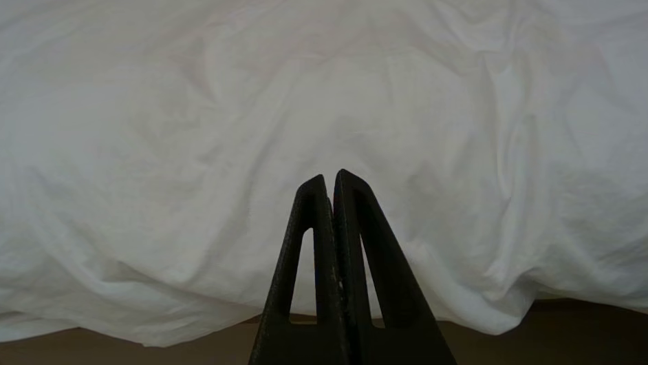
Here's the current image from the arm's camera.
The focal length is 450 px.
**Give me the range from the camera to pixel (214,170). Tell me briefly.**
Relative to the camera, pixel (214,170) sits at a depth of 0.429 meters.

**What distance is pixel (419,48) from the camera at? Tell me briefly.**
The estimated depth of pixel (419,48) from the camera is 0.481 meters.

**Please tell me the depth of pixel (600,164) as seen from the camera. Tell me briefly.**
The range from the camera to pixel (600,164) is 0.407 meters.

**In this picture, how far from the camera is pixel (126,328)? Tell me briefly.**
Measured from the camera, pixel (126,328) is 0.467 meters away.

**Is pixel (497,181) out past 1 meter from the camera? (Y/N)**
N

